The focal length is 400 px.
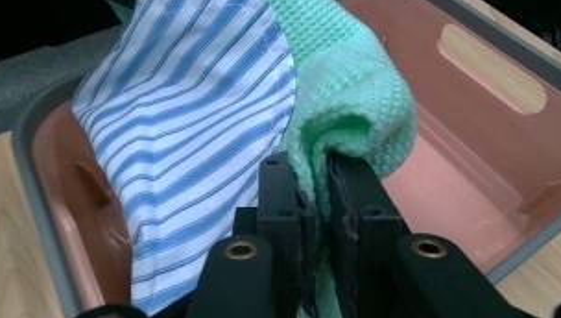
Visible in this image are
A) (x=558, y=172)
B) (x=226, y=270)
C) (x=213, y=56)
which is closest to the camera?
(x=226, y=270)

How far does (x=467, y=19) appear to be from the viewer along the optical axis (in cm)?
25.7

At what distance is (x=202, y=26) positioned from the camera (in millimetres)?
139

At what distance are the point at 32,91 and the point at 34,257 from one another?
1081mm

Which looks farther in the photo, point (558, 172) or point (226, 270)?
point (558, 172)

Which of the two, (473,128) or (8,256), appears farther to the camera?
(473,128)

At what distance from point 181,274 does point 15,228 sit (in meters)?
0.216

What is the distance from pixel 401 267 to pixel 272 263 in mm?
21

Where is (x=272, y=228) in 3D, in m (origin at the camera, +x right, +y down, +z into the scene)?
(-0.002, 0.013, 0.075)

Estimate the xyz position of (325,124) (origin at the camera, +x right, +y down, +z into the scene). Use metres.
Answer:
(0.011, -0.008, 0.095)

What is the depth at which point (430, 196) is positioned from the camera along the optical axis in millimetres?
269

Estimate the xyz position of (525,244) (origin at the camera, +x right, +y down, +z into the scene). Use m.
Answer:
(0.096, 0.034, 0.158)

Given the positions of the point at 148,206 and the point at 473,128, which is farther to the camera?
the point at 473,128

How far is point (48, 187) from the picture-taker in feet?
0.613

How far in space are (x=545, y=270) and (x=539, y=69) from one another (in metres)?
0.122

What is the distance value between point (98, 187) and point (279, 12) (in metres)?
0.180

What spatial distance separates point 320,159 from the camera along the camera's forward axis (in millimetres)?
97

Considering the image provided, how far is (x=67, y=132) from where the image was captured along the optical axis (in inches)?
8.44

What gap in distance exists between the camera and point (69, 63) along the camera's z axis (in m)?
1.208

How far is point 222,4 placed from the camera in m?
0.136

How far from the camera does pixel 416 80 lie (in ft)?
1.012

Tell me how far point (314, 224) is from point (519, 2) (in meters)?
1.502

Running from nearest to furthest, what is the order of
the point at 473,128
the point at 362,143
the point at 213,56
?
the point at 362,143, the point at 213,56, the point at 473,128
